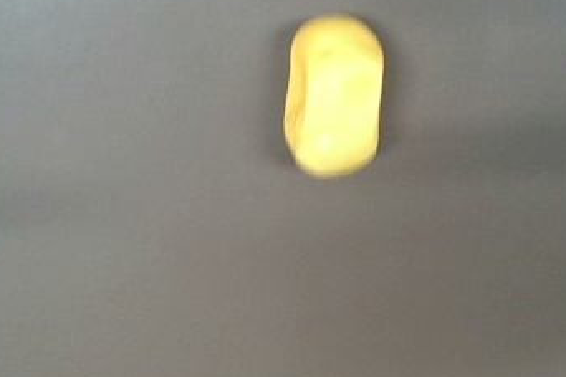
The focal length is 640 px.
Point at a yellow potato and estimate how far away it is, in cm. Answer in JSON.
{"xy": [335, 58], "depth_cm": 33.9}
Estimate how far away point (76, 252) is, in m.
0.420
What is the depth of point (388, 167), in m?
0.403
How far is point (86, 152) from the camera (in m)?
0.398
